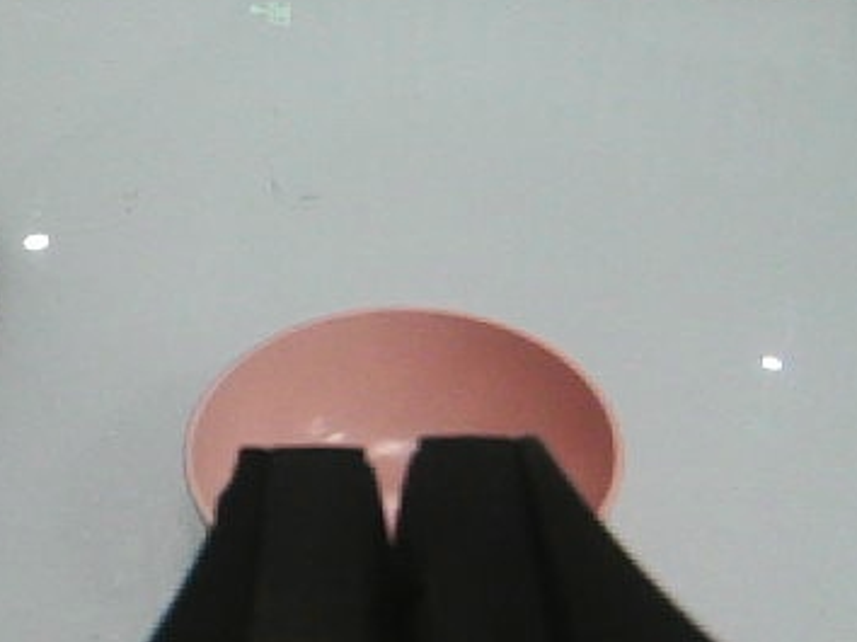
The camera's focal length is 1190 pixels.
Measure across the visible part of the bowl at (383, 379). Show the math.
Real size ≈ 13.0 cm
Edge pixels: (194, 416), (611, 416)
Size in the image = 611 − 194 = 417 px
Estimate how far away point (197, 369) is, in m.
0.491
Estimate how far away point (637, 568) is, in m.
0.091
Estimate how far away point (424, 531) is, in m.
0.095
